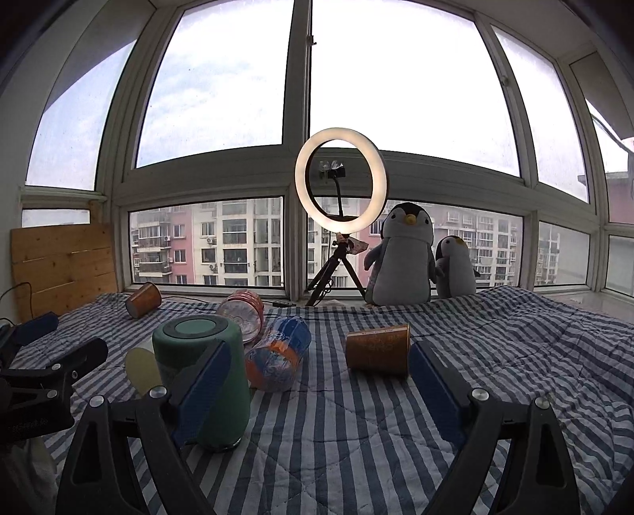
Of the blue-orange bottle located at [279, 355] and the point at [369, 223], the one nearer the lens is the blue-orange bottle located at [279, 355].
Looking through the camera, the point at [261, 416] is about 226 millimetres away.
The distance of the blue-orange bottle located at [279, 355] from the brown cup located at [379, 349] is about 123 millimetres.
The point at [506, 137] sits 652 millimetres from the camera.
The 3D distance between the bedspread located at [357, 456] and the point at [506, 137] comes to 1138 millimetres.
